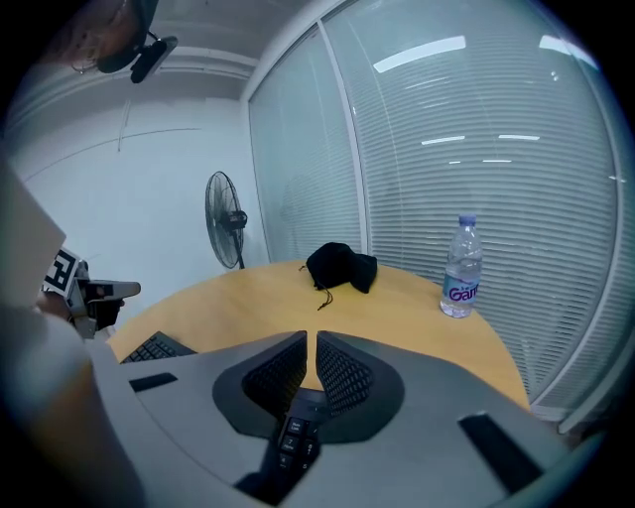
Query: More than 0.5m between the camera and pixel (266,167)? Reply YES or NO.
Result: YES
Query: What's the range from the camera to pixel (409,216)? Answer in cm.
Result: roughly 51.3cm
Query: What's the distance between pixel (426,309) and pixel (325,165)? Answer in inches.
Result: roughly 30.0in
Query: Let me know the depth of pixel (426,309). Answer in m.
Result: roughly 0.253m
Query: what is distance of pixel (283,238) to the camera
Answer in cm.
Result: roughly 117.8cm
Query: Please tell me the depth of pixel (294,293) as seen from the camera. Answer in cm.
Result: roughly 41.1cm
